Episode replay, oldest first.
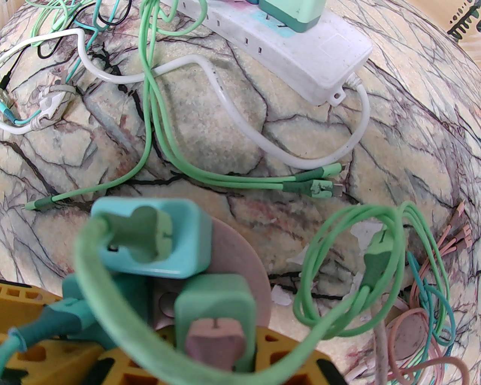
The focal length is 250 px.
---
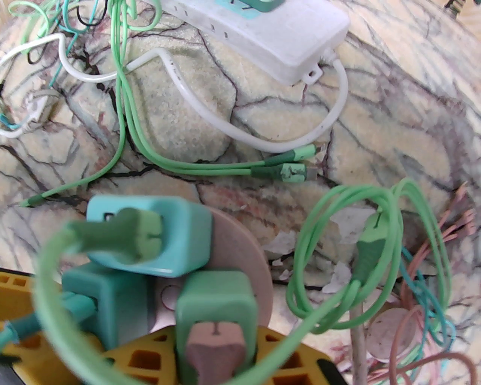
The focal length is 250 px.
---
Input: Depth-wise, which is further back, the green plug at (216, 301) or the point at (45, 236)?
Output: The point at (45, 236).
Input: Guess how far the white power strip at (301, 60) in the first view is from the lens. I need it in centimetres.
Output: 13.4 cm.
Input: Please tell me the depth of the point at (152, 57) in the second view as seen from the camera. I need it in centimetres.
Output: 14.9 cm.
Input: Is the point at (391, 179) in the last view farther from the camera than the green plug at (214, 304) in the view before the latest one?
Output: Yes.
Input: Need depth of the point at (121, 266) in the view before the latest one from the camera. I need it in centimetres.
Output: 7.7 cm.
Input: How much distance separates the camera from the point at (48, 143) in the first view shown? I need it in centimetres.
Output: 16.8 cm.
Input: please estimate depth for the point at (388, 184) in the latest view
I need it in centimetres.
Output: 13.8 cm.
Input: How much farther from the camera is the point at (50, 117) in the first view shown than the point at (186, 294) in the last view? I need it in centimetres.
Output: 8.4 cm.
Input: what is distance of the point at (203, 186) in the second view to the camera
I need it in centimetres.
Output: 15.3 cm.
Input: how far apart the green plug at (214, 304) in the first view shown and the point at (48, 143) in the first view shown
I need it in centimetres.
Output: 18.7 cm.
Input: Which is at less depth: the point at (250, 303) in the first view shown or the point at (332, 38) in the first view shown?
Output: The point at (250, 303) in the first view shown.
